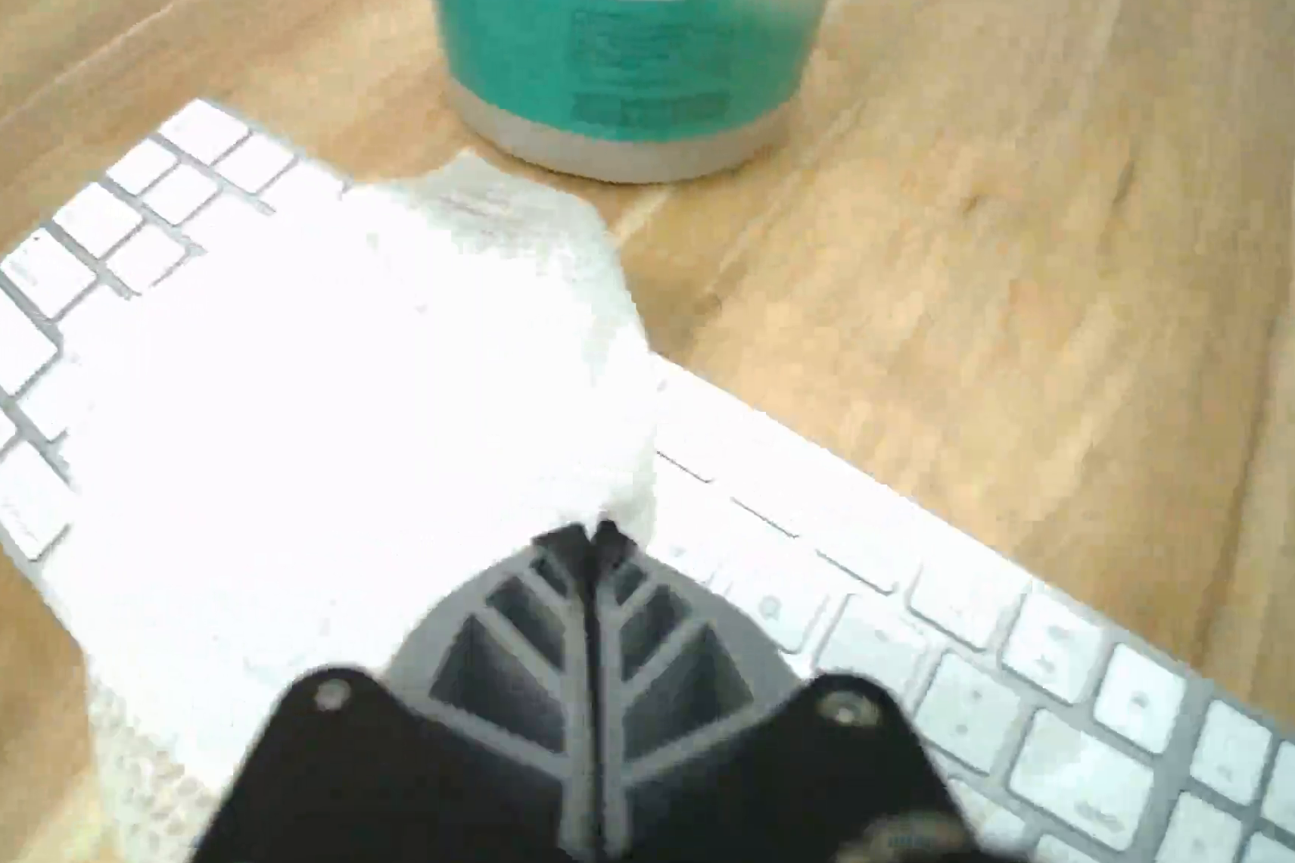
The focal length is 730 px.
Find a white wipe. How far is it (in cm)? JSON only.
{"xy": [343, 412], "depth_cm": 15.0}
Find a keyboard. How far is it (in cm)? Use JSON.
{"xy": [1178, 851], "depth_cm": 10.1}
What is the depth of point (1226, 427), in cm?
15.5
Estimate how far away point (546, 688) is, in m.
0.075
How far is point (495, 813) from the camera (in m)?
0.055
